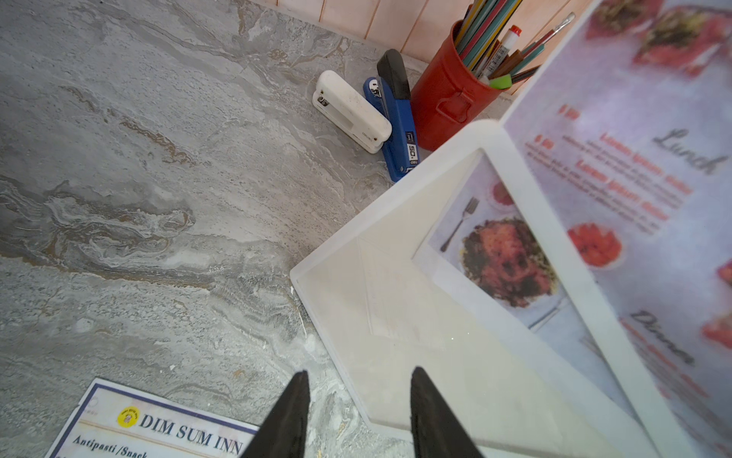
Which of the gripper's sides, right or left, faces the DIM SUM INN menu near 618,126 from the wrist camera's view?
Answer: right
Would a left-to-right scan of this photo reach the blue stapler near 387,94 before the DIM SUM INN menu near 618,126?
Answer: yes
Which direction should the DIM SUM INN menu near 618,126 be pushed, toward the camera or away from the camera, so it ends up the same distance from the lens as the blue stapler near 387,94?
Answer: away from the camera
